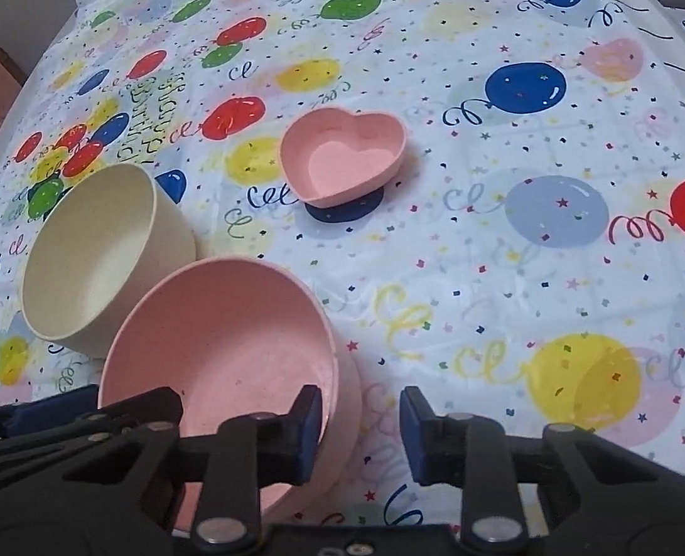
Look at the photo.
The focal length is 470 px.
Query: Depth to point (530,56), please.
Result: 25.9 cm
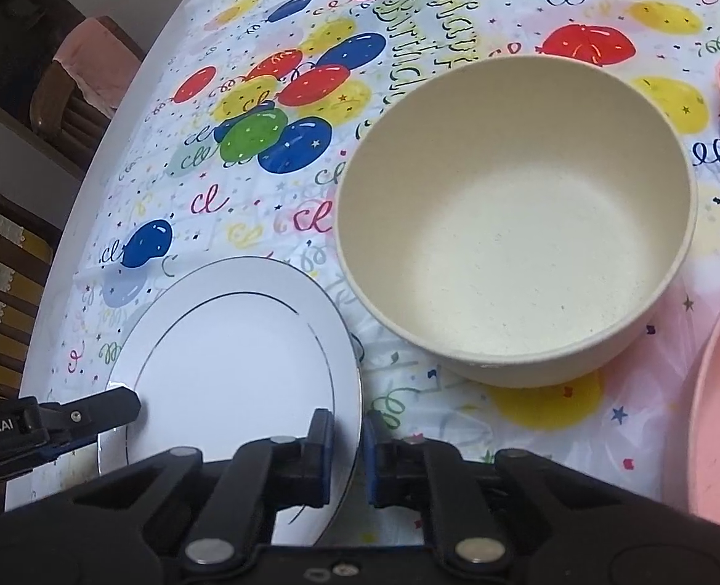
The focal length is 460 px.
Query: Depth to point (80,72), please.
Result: 78.7 cm
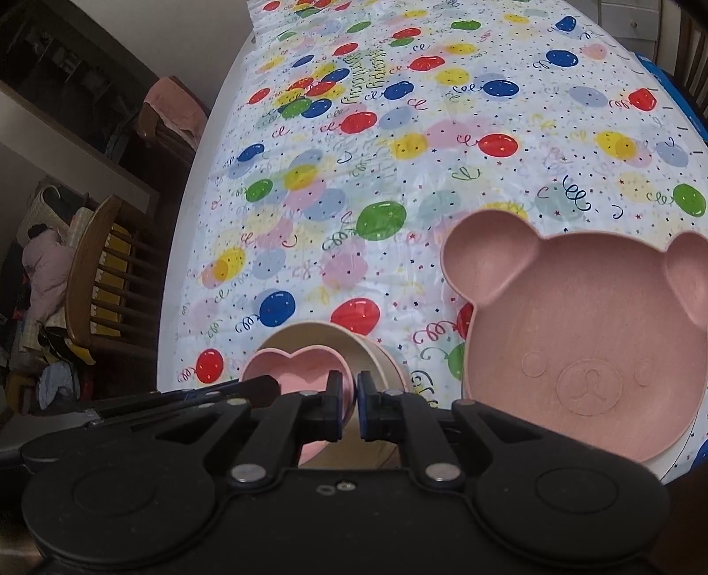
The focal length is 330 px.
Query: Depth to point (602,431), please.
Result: 16.4 cm
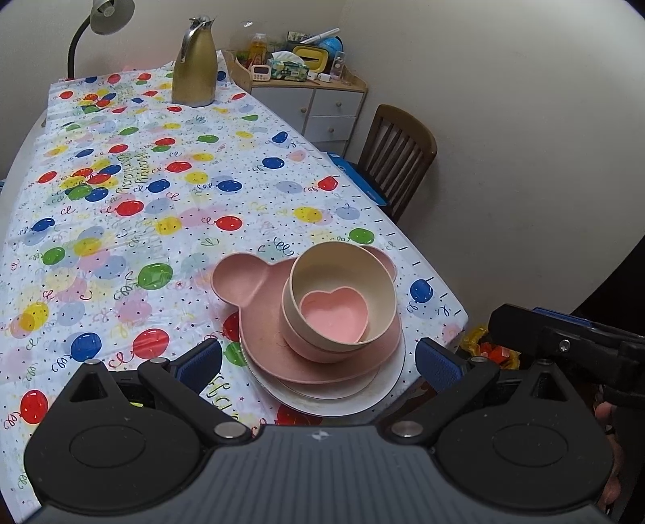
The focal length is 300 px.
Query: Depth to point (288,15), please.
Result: 100.1 cm
